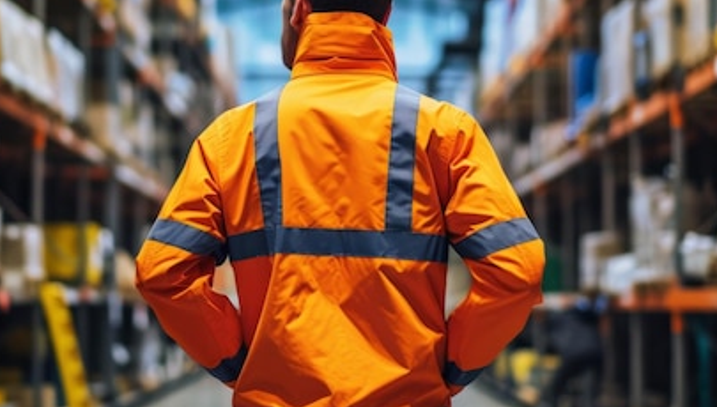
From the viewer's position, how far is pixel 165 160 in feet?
56.0

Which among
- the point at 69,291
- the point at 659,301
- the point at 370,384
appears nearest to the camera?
the point at 370,384

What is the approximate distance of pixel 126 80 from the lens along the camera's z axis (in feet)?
46.2

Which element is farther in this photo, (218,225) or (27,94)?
(27,94)

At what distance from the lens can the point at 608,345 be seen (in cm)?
1214

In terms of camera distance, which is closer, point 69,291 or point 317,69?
point 317,69

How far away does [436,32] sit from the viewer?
112 ft

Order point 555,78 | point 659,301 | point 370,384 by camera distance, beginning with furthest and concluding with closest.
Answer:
point 555,78 > point 659,301 > point 370,384

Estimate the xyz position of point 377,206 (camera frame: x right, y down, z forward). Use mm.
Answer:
(33, 4, 2314)

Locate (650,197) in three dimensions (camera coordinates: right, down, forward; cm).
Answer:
(181, -4, 856)

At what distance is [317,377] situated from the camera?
2.25 metres

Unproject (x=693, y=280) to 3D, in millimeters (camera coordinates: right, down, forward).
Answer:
(1897, 436, 7848)

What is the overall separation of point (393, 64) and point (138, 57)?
11.0m

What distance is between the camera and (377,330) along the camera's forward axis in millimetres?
2288

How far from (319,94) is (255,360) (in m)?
0.47

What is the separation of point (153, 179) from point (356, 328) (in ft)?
42.6

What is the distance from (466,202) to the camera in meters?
2.29

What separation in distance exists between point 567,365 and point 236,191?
7399 millimetres

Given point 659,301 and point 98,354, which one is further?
point 98,354

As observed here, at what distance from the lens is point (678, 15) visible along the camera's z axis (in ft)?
25.7

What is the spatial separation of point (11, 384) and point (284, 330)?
26.9 ft

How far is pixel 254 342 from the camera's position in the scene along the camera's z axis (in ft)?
7.55

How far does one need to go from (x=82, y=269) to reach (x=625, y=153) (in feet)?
14.7
